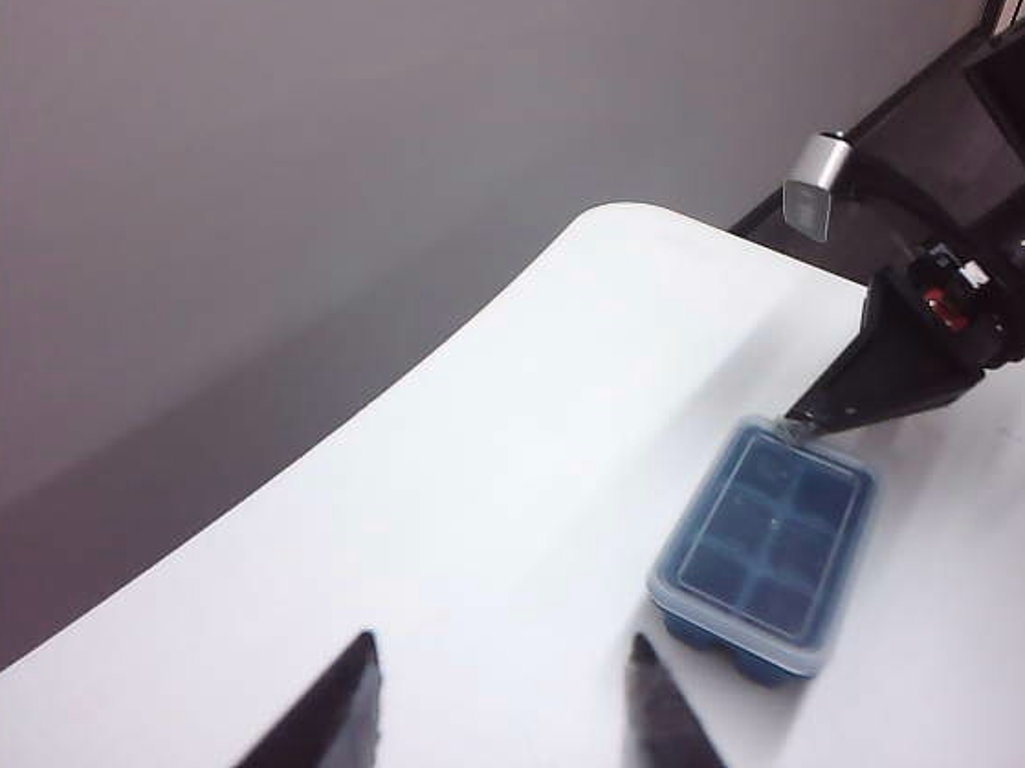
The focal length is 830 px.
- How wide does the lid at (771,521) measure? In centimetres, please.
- It measures about 6.6 cm.
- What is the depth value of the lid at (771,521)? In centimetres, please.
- 34.0 cm from the camera.
